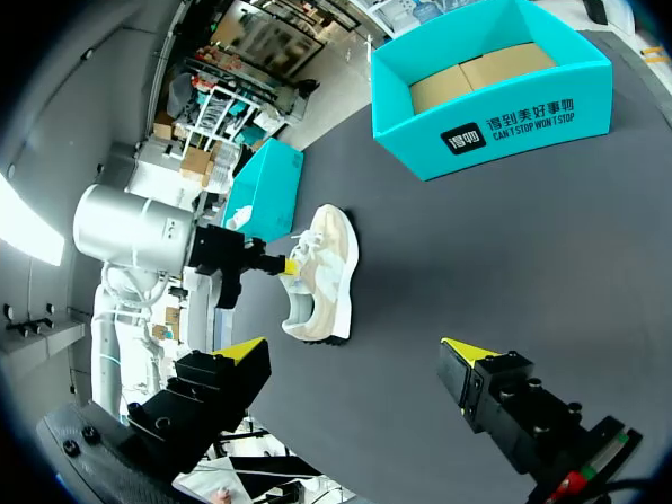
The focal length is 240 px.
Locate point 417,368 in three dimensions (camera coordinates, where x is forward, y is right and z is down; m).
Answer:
(0.321, 0.124, 0.181)

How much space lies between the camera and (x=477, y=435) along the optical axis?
0.213 meters

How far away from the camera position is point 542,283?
8.36 inches

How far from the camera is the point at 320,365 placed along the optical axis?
0.484 metres

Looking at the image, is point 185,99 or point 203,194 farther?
point 203,194

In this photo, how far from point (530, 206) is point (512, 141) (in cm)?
9.9

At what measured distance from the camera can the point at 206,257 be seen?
295 millimetres

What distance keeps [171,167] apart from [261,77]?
281.8 cm

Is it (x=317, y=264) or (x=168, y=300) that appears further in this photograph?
(x=168, y=300)

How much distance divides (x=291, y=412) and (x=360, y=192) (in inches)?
23.39

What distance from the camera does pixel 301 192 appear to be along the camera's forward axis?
72.0 cm

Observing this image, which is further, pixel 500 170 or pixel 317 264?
pixel 317 264

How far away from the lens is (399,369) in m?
0.344

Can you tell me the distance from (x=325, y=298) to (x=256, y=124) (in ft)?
13.240

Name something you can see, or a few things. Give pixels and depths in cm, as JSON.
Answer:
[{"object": "shoe", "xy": [323, 272], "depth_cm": 43.0}]

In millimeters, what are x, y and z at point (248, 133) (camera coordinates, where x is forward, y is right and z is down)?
(3400, -1481, -1956)

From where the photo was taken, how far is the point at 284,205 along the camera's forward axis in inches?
27.60

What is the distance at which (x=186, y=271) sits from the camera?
1906 mm
